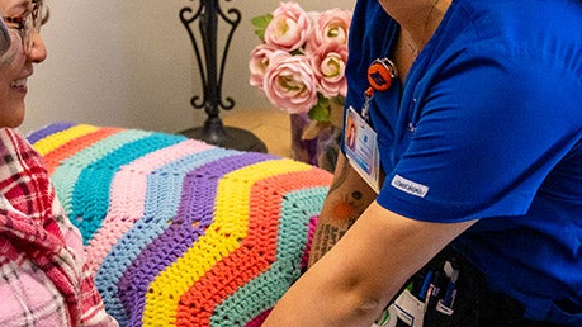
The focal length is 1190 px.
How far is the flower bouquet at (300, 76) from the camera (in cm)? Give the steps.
Edge pixels: (327, 9), (311, 165)
Physical size ≈ 27.5 cm
Size in the image = √((327 - 311)² + (165 - 9)²) = 157 px
Distance from the camera = focal length · physical size / size in the image = 1190 · 27.5 / 157 = 208.4 cm
